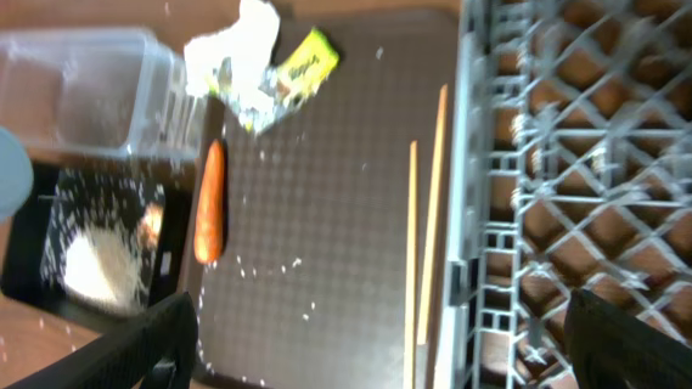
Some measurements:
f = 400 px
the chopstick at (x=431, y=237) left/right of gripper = Right
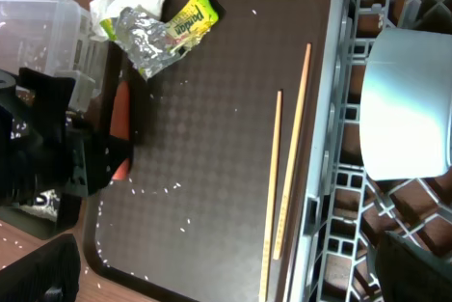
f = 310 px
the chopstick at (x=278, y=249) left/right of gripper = Right
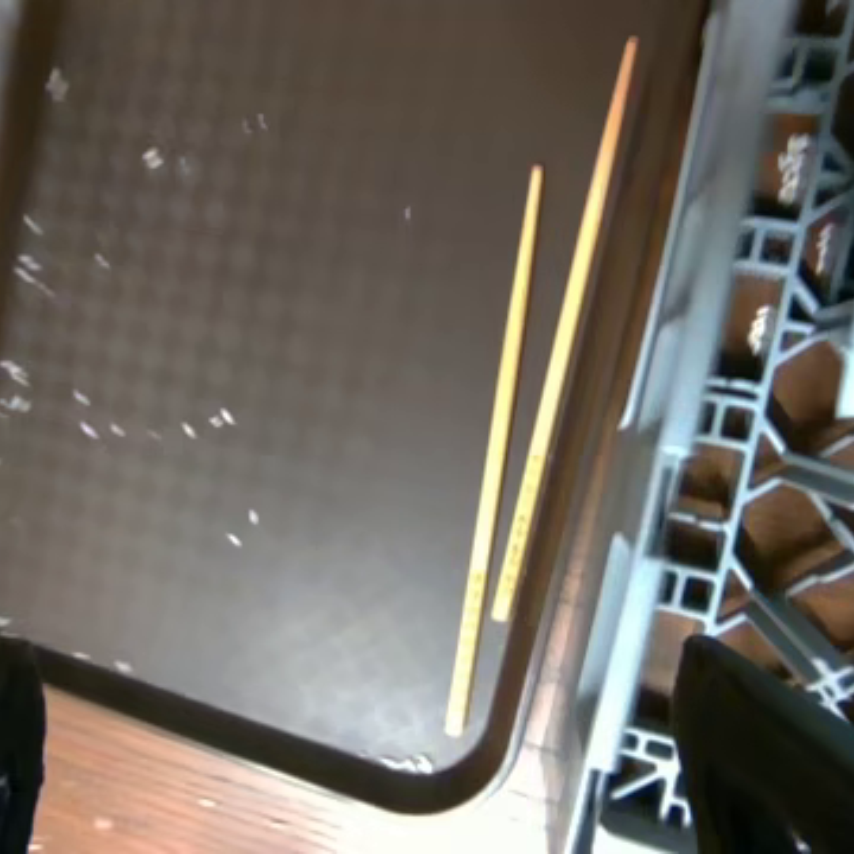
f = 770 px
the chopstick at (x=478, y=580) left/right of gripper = Right
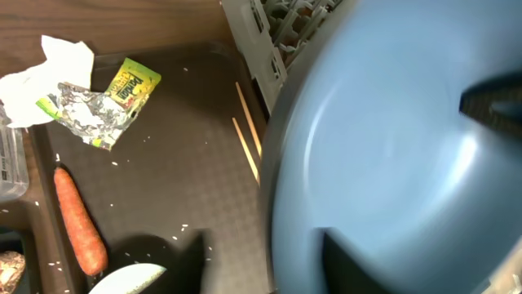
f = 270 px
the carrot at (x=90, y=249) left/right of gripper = Left
